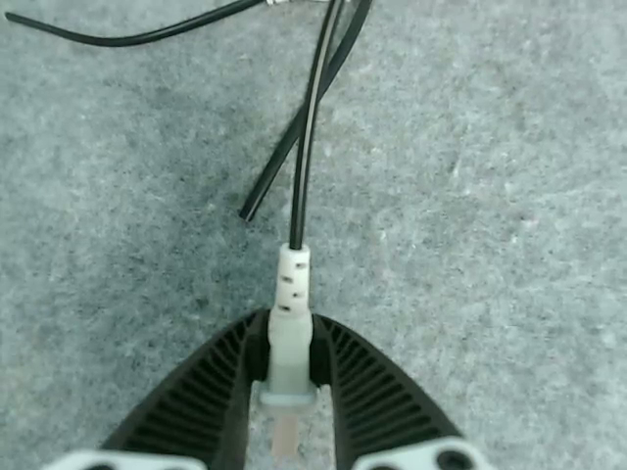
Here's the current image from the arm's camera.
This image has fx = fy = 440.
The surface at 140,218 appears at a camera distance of 6.9 in.
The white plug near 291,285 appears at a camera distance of 4.7 in.
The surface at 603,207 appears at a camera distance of 6.7 in.
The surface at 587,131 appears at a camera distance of 7.0 in.
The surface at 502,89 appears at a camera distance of 7.2 in.
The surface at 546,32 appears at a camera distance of 7.5 in.
